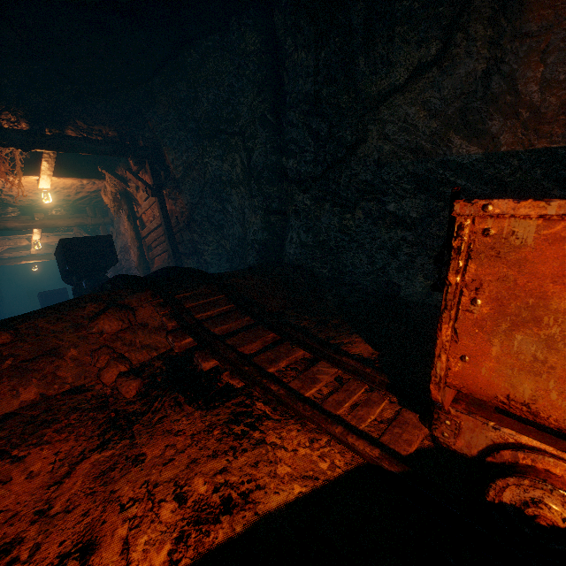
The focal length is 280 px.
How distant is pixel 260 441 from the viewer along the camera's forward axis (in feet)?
5.45

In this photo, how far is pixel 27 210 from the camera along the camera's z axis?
11094 millimetres

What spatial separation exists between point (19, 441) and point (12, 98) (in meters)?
7.15

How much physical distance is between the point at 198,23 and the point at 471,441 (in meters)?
6.98

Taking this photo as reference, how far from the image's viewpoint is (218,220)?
7344 mm

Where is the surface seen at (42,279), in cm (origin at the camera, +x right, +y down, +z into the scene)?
(-2109, -27, 2477)

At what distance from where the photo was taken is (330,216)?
15.3ft

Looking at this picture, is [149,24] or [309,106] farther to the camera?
[149,24]

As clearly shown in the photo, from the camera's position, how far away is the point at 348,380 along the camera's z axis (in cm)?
238

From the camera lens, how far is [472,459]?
133cm

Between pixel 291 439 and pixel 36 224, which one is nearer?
pixel 291 439

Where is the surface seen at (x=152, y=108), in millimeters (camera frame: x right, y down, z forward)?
(-3158, -4229, 6852)

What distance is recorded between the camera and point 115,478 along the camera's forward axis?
1493 millimetres

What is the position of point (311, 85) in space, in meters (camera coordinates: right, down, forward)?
(0.44, -3.04, 4.35)

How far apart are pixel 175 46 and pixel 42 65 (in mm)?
2394

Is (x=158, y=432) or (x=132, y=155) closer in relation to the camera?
(x=158, y=432)

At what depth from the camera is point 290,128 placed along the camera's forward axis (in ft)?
15.8

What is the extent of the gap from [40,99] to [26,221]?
6.59 meters

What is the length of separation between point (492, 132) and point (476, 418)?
3.29 m

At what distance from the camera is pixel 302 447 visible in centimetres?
164

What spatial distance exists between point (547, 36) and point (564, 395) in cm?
346

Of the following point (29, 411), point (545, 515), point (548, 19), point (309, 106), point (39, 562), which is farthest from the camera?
point (309, 106)

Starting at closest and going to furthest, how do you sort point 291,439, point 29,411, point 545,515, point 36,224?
point 545,515, point 291,439, point 29,411, point 36,224
